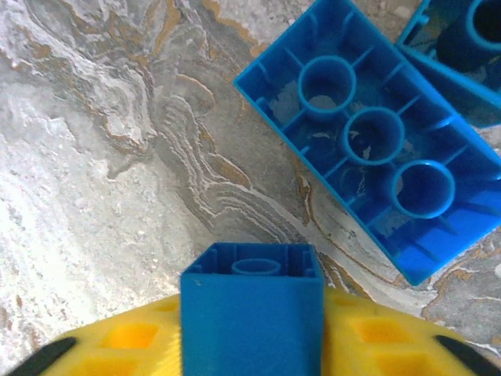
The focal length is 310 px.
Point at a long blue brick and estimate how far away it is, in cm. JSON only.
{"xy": [371, 136], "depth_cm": 8.6}
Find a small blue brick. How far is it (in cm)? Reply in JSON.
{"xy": [251, 309], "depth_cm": 6.5}
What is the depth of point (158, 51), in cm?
10.1
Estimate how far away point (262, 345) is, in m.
0.066
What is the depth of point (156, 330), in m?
0.068
